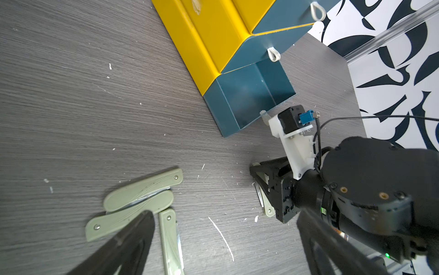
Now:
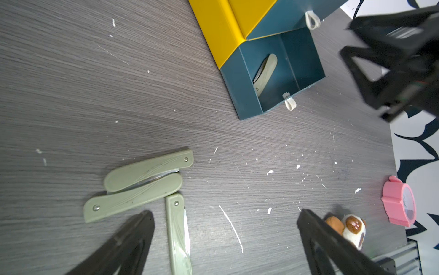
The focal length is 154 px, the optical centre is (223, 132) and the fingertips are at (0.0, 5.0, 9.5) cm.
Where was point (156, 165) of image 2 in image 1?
[149, 184]
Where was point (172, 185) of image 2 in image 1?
[164, 201]
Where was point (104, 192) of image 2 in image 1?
[103, 212]
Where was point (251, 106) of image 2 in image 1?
[231, 125]
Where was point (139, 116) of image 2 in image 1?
[133, 142]
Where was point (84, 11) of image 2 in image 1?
[85, 59]
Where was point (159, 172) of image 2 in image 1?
[152, 190]
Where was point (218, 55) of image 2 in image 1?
[200, 85]
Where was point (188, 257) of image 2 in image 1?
[181, 267]
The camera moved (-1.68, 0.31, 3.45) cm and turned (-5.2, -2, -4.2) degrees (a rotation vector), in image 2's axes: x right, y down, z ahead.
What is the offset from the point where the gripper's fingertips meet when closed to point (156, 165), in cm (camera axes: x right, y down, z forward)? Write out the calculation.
Match in image 1: (149, 184)
Lens distortion: small
With the camera's turn undone = (149, 184) rotated by (5.2, 2, 4.2) degrees = (154, 163)
Shift in x = 154 − 156 = -2 px, too small to triangulate
Depth by eye ≈ 18.7 cm
Right of the camera ≈ -8.2 cm
Down from the camera ≈ 3.7 cm
From the fingertips = (right, down, depth) − fingertips = (-8.2, 3.7, 18.7) − (0.0, 5.0, 9.5) = (-8.2, -1.3, 9.2) cm
Is that point where the fingertips would close? no
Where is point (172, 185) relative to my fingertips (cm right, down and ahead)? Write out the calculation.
Match in image 1: (164, 201)
Lens distortion: small
With the camera's turn undone = (164, 201) rotated by (5.2, 2, 4.2) degrees = (168, 180)
Shift in y = 180 − 185 = -5 px, too small to triangulate
Depth by eye ≈ 19.1 cm
Right of the camera ≈ -6.3 cm
Down from the camera ≈ 6.2 cm
From the fingertips = (right, down, depth) − fingertips = (-6.3, 6.2, 19.1) − (0.0, 5.0, 9.5) = (-6.3, 1.2, 9.6) cm
Is that point where the fingertips would close? no
